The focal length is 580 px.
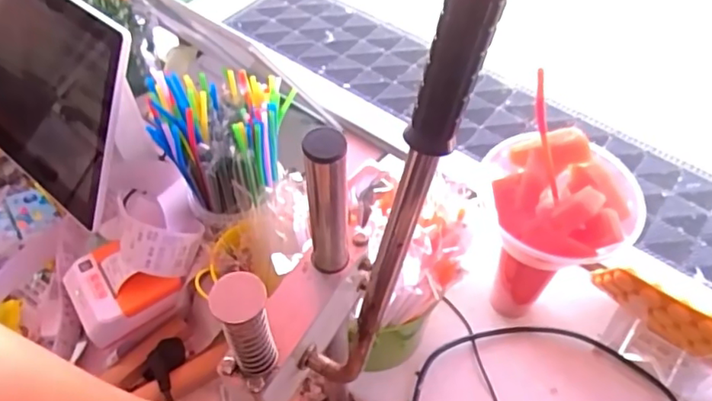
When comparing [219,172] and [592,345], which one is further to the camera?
[592,345]

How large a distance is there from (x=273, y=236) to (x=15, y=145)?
408 millimetres

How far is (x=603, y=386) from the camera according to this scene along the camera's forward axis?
69.2 cm

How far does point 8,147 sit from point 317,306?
1.907 ft

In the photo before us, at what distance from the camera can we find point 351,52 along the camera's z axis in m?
2.496

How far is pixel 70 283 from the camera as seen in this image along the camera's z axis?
0.705 meters

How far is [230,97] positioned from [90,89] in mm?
153

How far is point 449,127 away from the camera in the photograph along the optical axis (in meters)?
0.262

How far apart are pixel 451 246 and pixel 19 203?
2.044 ft

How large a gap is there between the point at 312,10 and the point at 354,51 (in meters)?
0.303

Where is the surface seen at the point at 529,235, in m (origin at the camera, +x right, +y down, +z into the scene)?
(0.169, 0.034, 0.566)

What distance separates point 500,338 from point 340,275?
393 millimetres

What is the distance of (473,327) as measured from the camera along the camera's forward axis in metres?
0.733

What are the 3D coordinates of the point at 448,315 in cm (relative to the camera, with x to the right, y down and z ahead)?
(11.7, 14.4, 73.4)

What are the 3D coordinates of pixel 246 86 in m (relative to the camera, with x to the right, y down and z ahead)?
(-0.122, -0.127, 0.652)

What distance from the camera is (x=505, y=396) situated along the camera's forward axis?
68.6 cm

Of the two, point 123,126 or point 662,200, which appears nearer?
point 123,126

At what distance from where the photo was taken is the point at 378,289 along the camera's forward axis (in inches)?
13.04

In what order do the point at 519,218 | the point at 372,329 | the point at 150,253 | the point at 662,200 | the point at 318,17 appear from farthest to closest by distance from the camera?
the point at 318,17
the point at 662,200
the point at 150,253
the point at 519,218
the point at 372,329

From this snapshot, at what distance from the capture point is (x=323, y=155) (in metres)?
0.314

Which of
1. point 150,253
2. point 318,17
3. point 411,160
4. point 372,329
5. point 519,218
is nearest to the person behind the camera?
point 411,160

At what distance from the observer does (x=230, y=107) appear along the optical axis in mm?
671
